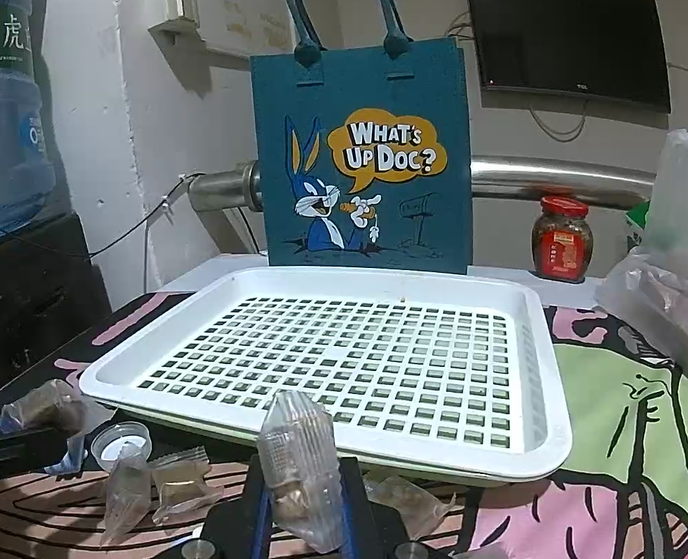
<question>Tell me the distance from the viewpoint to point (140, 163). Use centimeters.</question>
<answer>54</answer>
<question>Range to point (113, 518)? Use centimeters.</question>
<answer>17</answer>
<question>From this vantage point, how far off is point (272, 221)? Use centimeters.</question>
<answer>55</answer>
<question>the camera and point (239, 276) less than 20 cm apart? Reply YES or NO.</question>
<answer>NO</answer>
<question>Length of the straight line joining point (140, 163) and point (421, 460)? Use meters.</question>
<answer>0.55</answer>
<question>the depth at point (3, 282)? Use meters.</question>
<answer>0.40</answer>
